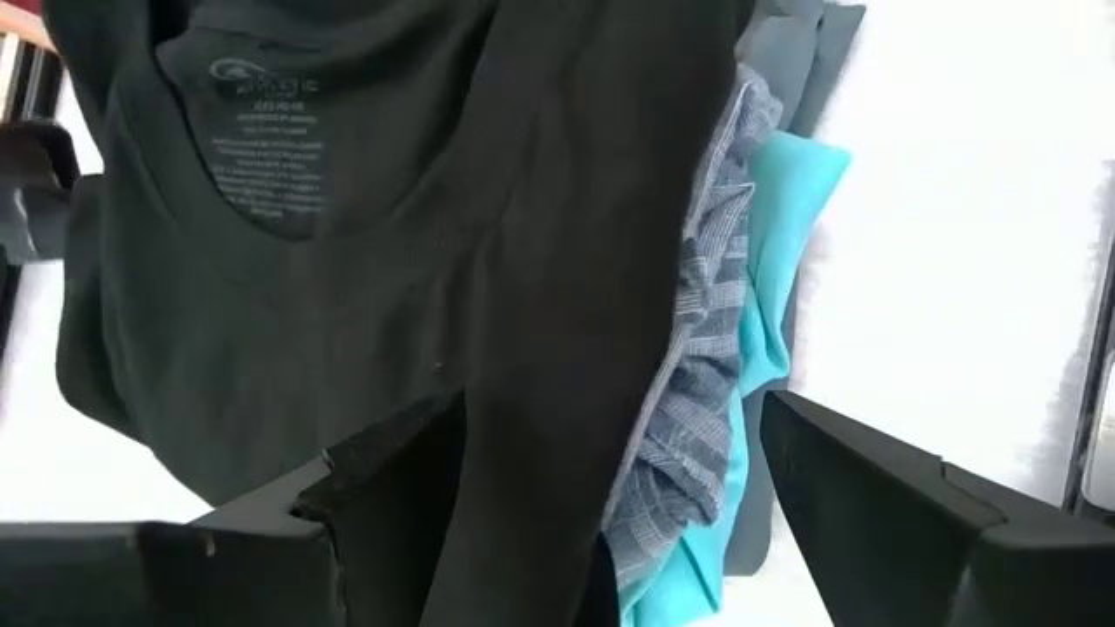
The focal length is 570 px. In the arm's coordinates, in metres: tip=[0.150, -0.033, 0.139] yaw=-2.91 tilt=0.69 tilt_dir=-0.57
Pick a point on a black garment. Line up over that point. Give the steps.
Black garment: at (349, 227)
Going straight down, the gripper lands at: (614, 411)
Offset right in the picture ≈ -0.075 m
Offset up in the picture ≈ 0.045 m
Picture right, in the arm's axes = (cos(yaw), sin(yaw)) = (cos(-2.91), sin(-2.91)) = (-0.973, -0.230)
Picture up, in the arm's axes = (-sin(yaw), cos(yaw)) = (0.230, -0.973)
Move = offset right × picture right + offset up × picture up = -0.075 × (-0.973, -0.230) + 0.045 × (0.230, -0.973) = (0.083, -0.027) m
Goal = tip + move = (0.150, -0.033) + (0.083, -0.027) = (0.233, -0.060) m
Length of the move = √(0.083² + (-0.027)²) = 0.087 m
Lined up before moving (within 0.02 m)? 0.087 ≥ 0.02, so no
